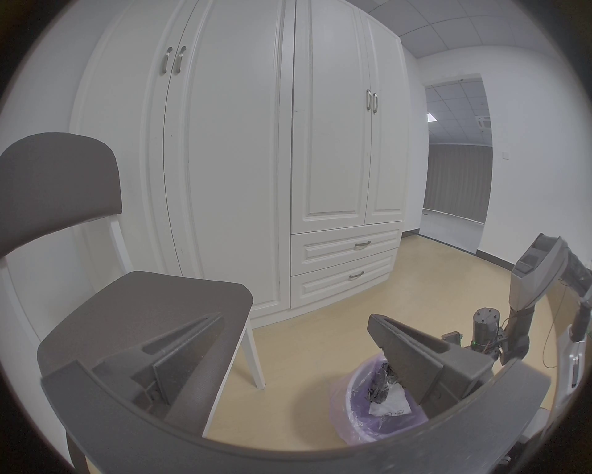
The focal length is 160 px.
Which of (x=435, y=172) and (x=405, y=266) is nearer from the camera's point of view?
(x=405, y=266)

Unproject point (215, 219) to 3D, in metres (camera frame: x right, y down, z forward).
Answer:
(-0.250, -0.056, 0.470)

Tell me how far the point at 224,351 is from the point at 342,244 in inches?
25.71

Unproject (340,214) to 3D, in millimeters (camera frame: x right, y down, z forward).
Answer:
(195, -100, 676)

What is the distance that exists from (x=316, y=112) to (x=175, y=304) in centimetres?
69.3

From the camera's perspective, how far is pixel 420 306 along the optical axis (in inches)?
30.16

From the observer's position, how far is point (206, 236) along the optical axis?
18.54 inches

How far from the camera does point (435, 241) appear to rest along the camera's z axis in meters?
1.894

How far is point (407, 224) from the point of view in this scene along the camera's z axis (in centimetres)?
197.3

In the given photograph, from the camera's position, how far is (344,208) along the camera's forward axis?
675 mm

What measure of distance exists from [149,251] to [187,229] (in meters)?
0.152

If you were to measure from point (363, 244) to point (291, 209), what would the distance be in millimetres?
439

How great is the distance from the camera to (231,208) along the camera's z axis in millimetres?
481

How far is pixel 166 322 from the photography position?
187mm

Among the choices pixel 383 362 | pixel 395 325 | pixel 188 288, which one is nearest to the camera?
pixel 395 325

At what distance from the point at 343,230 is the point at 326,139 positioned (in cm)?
39.1

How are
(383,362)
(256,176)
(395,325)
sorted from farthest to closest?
(256,176), (383,362), (395,325)

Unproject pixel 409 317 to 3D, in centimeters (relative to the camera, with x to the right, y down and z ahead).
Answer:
(62.2, 43.6, 70.3)

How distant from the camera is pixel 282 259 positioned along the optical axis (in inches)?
24.36

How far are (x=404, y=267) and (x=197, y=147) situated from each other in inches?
62.81

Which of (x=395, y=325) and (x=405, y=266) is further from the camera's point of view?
(x=405, y=266)

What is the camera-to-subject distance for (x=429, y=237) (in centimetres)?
204.7

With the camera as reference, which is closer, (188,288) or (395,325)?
(395,325)
